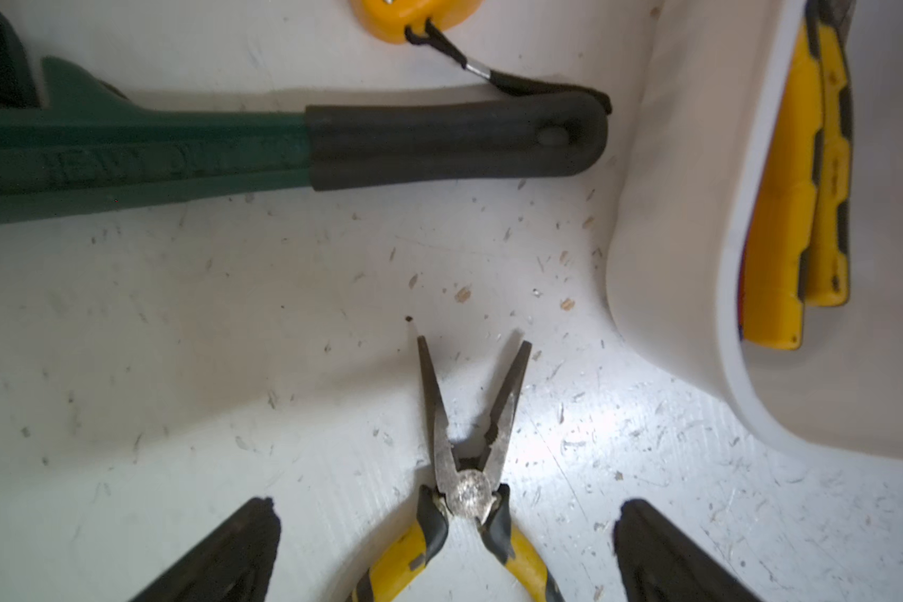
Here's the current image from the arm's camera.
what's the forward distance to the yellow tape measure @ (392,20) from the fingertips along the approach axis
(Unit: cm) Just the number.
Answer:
7.4
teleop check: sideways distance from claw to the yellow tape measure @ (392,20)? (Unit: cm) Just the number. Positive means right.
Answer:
-1.8
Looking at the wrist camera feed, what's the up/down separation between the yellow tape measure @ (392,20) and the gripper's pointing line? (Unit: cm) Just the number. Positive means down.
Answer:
-11.4
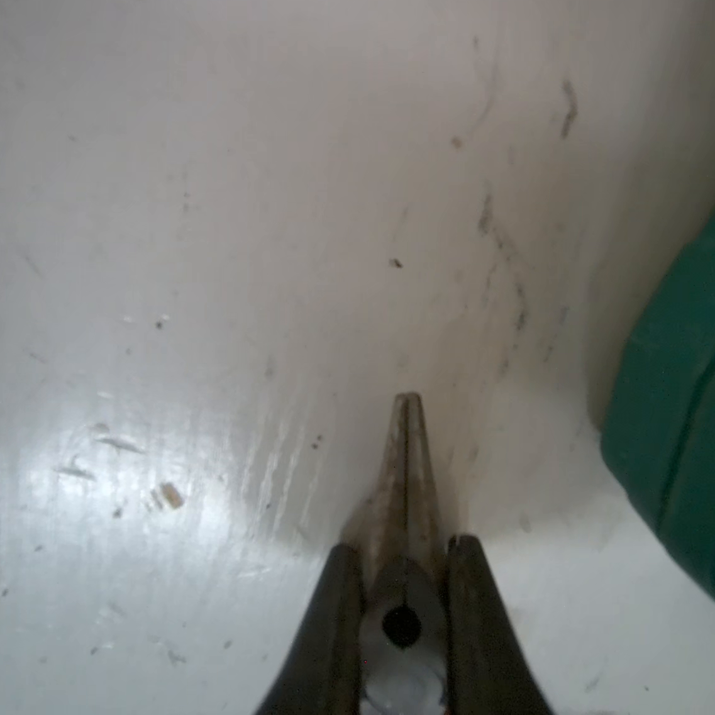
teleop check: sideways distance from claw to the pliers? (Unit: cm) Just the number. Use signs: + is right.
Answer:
+0.6
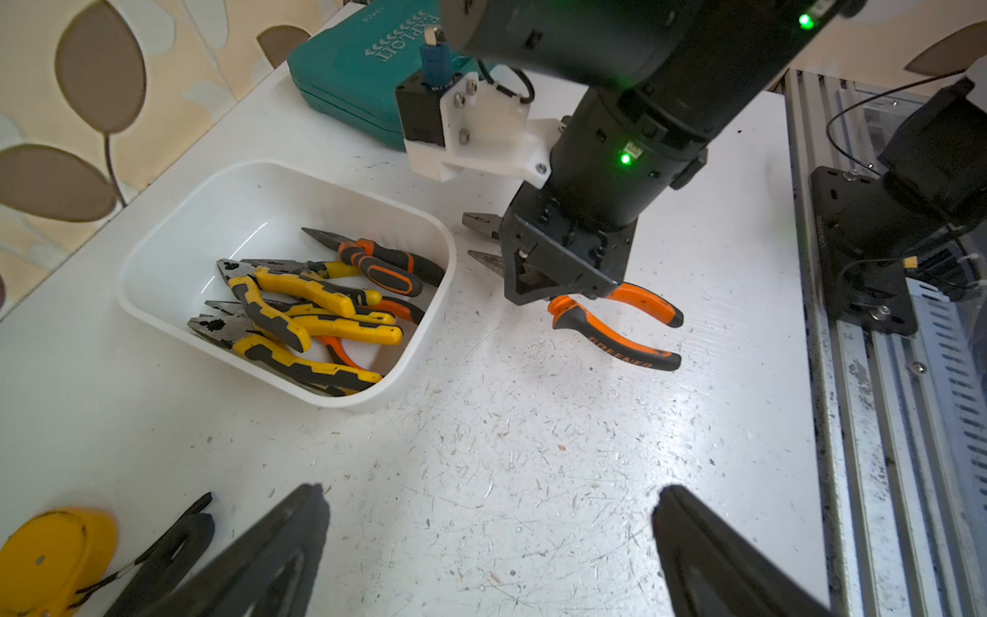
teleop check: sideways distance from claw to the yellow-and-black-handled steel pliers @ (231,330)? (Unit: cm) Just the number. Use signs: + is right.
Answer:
-21.6
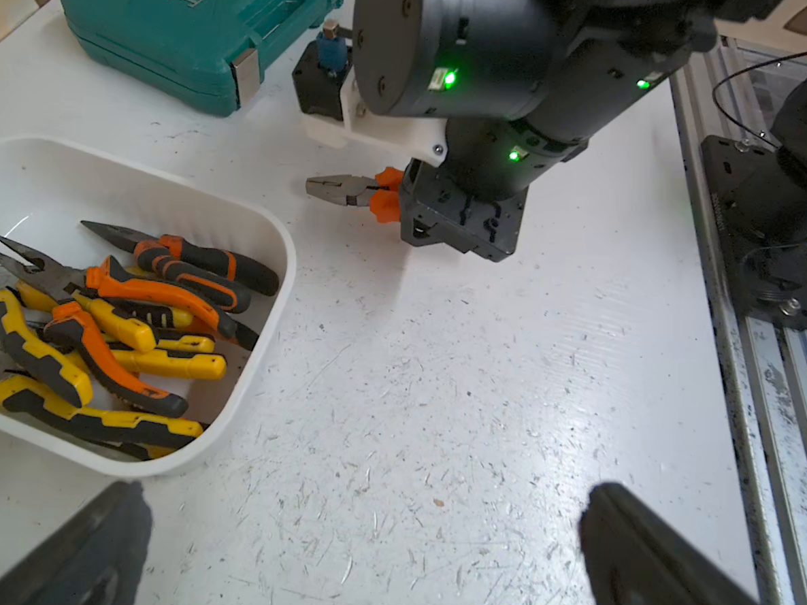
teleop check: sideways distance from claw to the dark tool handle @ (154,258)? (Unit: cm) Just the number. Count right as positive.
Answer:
-14.5
